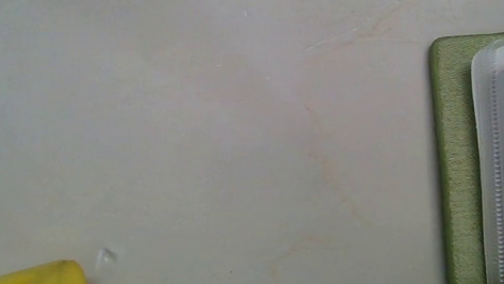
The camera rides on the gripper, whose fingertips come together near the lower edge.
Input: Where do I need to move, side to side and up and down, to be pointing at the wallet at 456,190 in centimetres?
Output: Slide 4.1 centimeters to the right and 1.2 centimeters up.
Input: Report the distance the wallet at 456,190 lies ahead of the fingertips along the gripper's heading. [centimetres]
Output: 1.9 centimeters more.
